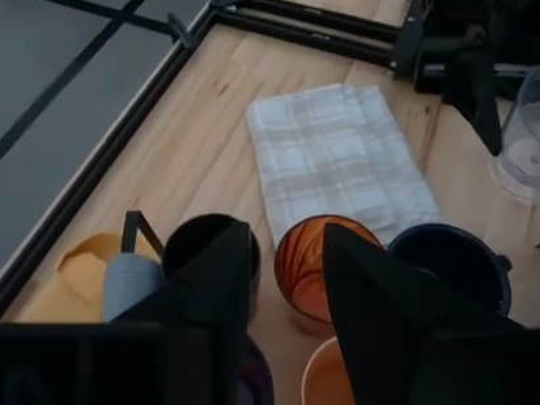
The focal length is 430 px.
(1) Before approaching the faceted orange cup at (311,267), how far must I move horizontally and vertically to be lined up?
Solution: 4.7 cm to the right and 18.3 cm down.
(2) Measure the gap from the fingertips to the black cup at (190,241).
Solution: 25.0 cm.
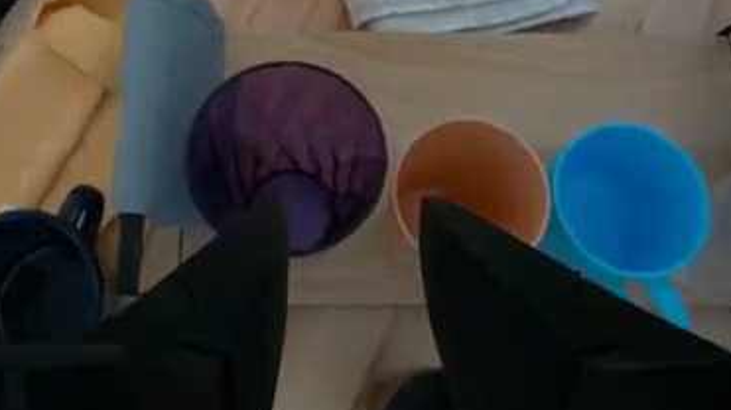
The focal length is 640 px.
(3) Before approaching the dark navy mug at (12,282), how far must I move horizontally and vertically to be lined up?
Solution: 22.1 cm to the left and 20.5 cm down.
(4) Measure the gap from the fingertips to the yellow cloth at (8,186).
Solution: 43.3 cm.
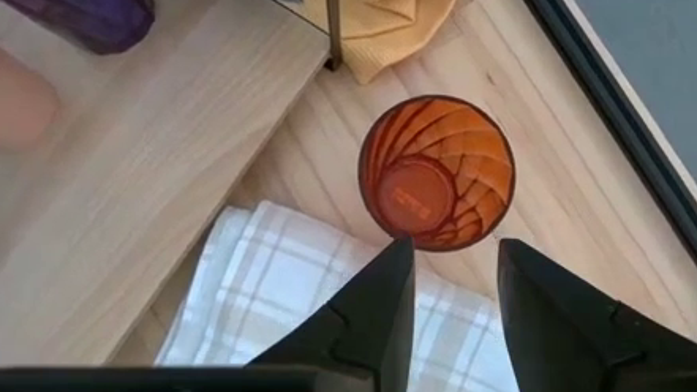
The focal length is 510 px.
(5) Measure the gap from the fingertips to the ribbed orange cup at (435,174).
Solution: 28.7 cm.
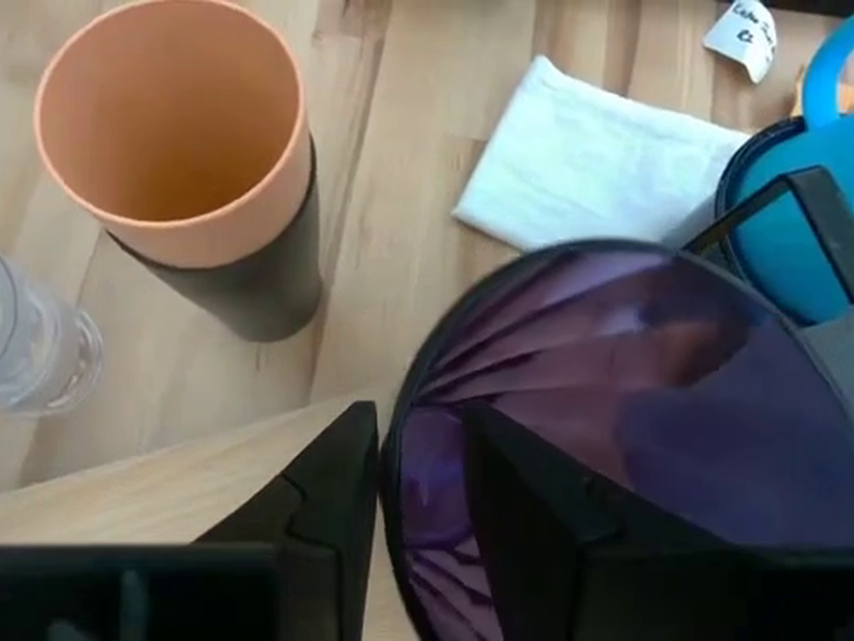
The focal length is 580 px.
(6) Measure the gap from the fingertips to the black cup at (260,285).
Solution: 12.8 cm.
